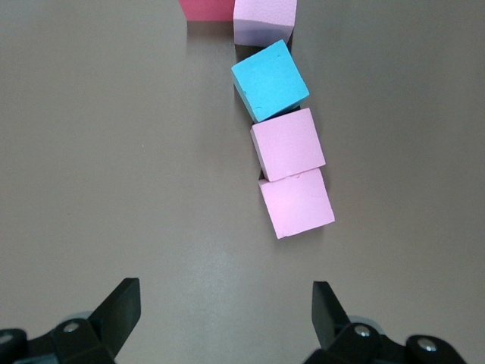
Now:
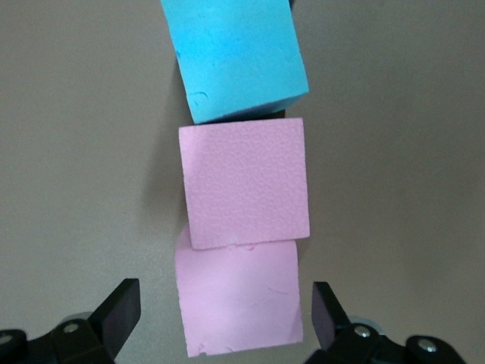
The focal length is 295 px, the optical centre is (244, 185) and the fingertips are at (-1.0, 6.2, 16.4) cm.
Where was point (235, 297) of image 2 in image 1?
[295, 203]
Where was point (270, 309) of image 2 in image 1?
[314, 206]
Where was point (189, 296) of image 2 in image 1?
[272, 207]
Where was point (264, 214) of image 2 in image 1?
[300, 158]
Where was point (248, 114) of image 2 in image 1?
[282, 111]
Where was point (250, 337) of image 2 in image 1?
[307, 223]
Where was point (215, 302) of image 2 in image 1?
[286, 208]
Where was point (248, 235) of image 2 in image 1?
[295, 169]
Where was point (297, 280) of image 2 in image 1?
[324, 188]
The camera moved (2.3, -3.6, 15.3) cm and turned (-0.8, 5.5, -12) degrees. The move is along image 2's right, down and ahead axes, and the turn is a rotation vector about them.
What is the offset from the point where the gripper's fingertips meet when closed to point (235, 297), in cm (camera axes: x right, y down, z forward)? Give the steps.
In image 1: (295, 203)
Lens distortion: small
Corrected for the turn = (295, 203) rotated by (0.8, -5.5, 12) degrees = (262, 206)
Shift in y = 206 - 297 = -91 px
Pixels from centre = 206 - 185 = 21 px
Depth = (focal length * move down - pixels from centre * move ahead) / shift = (295 * (-3.6) - 21 * 15.3) / (-91) = (-1062 - 321.3) / (-91) = -1383.3 / (-91) = 15.2 cm
Right of the camera = (x - centre x) * depth / focal length = (235 - 244) * 15.2 / 295 = -0.5 cm
Down from the camera = (y - centre y) * depth / focal length = (297 - 185) * 15.2 / 295 = 5.8 cm
Offset = (right, down, depth) - fingertips = (-0.5, 5.8, 15.2) - (-1.0, 6.2, 16.4) = (0.5, -0.4, -1.2) cm
Between the fingers? yes
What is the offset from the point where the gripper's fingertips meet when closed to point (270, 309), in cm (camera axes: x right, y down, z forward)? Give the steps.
In image 1: (314, 206)
Lens distortion: small
Corrected for the turn = (314, 206) rotated by (0.8, -5.5, 12) degrees = (279, 212)
Shift in y = 212 - 309 = -97 px
Pixels from centre = 212 - 185 = 27 px
Depth = (focal length * move down - pixels from centre * move ahead) / shift = (295 * (-3.6) - 27 * 15.3) / (-97) = (-1062 - 413.1) / (-97) = -1475.1 / (-97) = 15.2 cm
Right of the camera = (x - centre x) * depth / focal length = (270 - 244) * 15.2 / 295 = 1.3 cm
Down from the camera = (y - centre y) * depth / focal length = (309 - 185) * 15.2 / 295 = 6.4 cm
Offset = (right, down, depth) - fingertips = (1.3, 6.4, 15.2) - (-1.0, 6.2, 16.4) = (2.3, 0.2, -1.2) cm
Between the fingers? maybe
